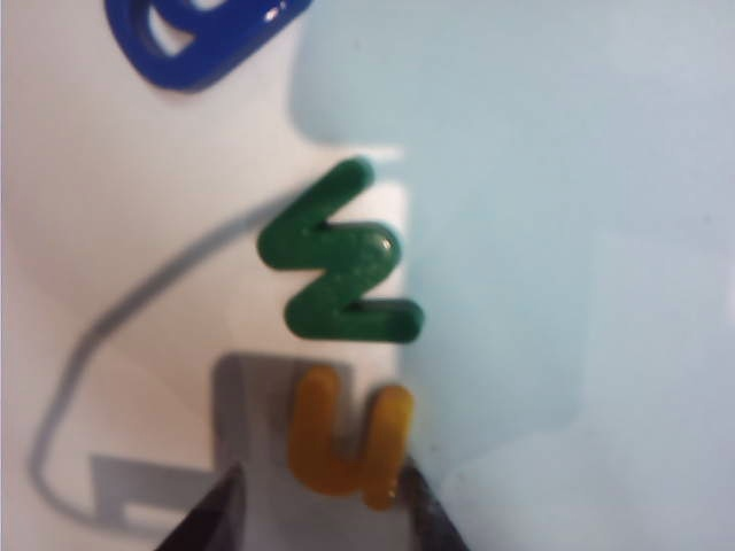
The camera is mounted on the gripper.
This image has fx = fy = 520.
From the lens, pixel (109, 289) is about 0.105 m away.
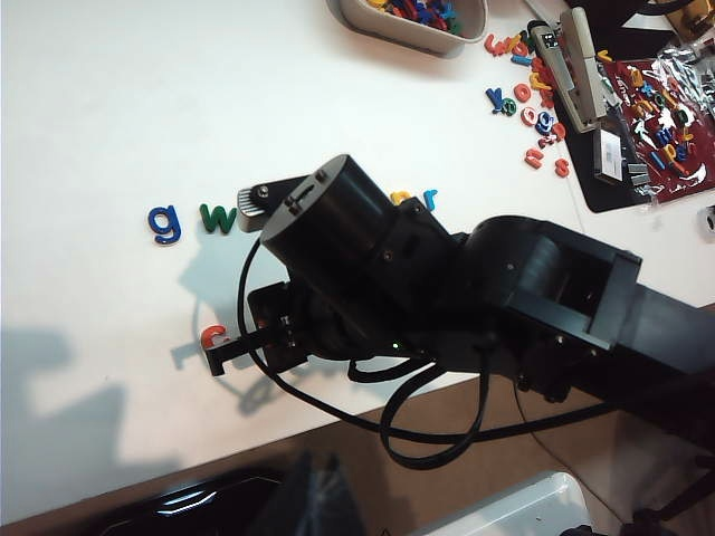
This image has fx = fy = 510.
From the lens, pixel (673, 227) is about 0.747 m away.
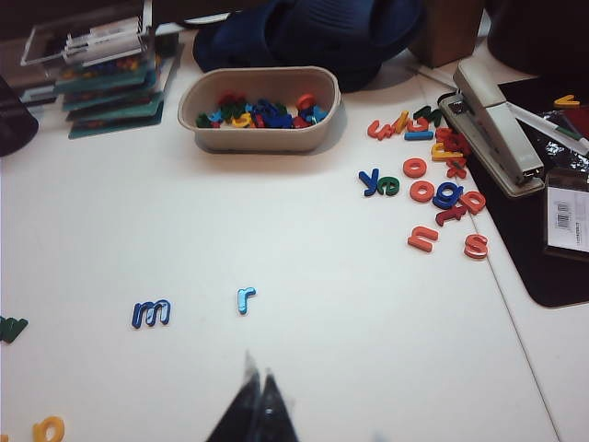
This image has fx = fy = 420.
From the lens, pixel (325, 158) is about 0.485 m away.
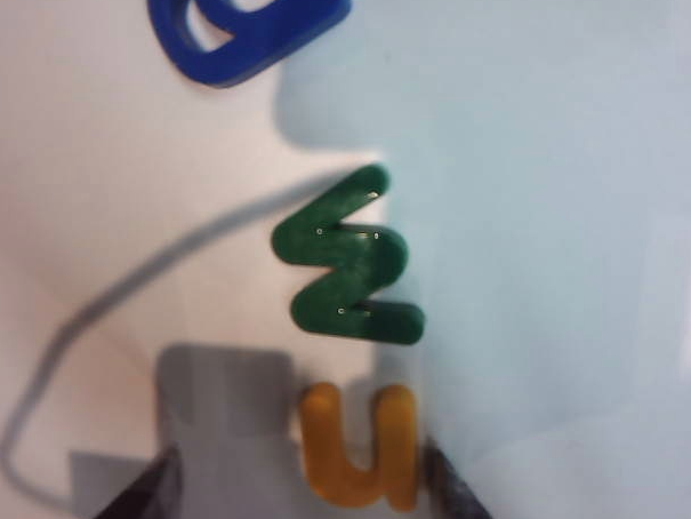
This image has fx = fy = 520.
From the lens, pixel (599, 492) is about 0.096 m away.
